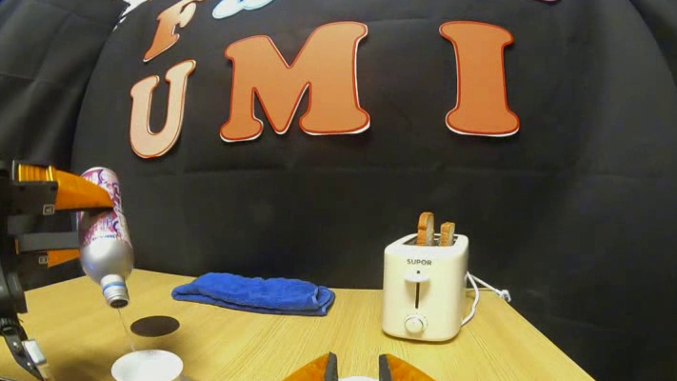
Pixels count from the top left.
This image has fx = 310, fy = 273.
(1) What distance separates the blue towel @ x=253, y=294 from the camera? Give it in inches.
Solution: 22.7 inches
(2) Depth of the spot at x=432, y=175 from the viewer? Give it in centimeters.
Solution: 59.3 centimeters
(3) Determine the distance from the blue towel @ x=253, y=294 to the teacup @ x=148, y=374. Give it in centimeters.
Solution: 37.2 centimeters
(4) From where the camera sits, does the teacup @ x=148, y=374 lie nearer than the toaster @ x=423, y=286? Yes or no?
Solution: yes
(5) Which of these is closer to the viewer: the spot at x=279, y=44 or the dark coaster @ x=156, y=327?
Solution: the dark coaster @ x=156, y=327
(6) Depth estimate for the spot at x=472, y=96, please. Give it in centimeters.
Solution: 54.4 centimeters
